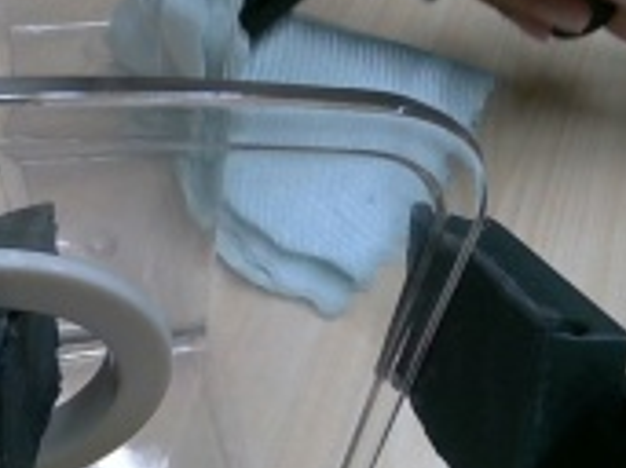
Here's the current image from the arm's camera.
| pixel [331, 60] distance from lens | 31.6 cm |
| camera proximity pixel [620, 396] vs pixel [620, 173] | pixel [620, 396] |
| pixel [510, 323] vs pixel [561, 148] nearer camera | pixel [510, 323] |
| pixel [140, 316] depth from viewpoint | 8.2 cm |
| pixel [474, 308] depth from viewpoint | 8.6 cm |
